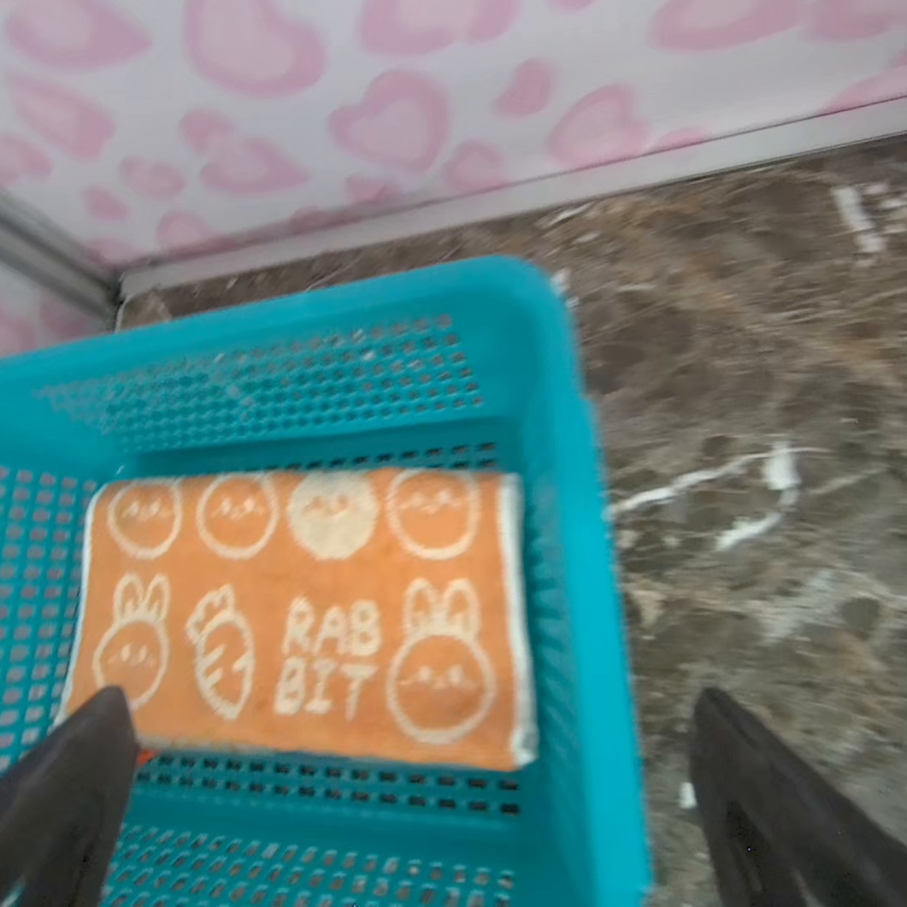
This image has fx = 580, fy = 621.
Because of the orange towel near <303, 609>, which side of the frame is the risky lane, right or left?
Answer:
left
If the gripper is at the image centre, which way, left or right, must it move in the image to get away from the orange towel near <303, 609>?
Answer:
right
